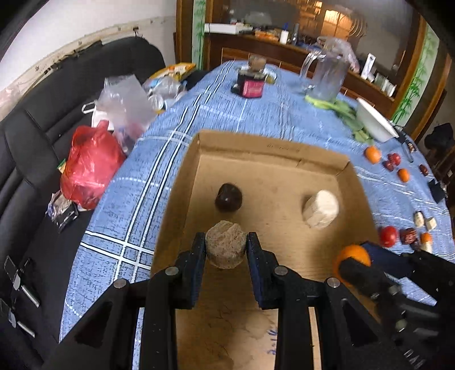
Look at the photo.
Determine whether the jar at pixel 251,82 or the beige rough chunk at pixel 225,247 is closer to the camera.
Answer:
It looks like the beige rough chunk is nearer.
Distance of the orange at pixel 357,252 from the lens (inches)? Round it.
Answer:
The depth is 4 in.
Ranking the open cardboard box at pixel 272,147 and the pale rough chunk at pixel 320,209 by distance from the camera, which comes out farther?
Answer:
The open cardboard box, I'd say.
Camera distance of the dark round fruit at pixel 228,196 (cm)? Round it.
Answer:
Depth: 16 cm.
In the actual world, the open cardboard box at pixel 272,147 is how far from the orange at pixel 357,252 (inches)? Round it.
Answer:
It's about 6 in.
